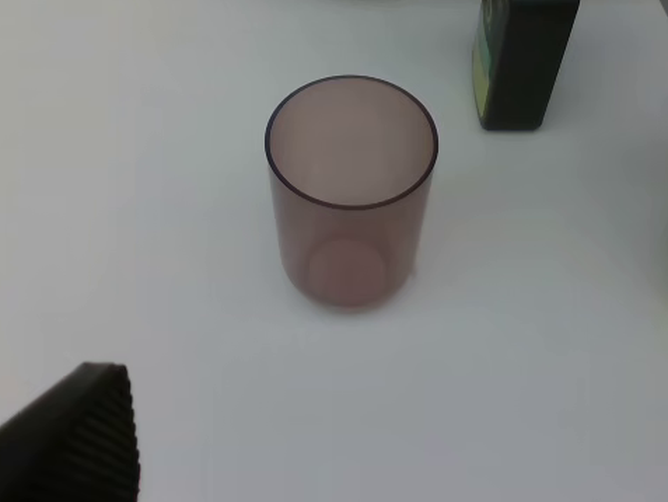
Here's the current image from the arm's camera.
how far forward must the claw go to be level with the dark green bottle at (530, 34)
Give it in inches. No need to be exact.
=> Around 13 in forward.
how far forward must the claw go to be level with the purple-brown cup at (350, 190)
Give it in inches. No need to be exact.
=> Around 11 in forward.
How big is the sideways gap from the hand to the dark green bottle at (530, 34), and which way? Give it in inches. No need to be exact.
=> Roughly 3 in right.
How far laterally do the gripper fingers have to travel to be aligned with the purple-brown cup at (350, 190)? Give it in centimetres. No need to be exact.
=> Best guess: 2 cm left.
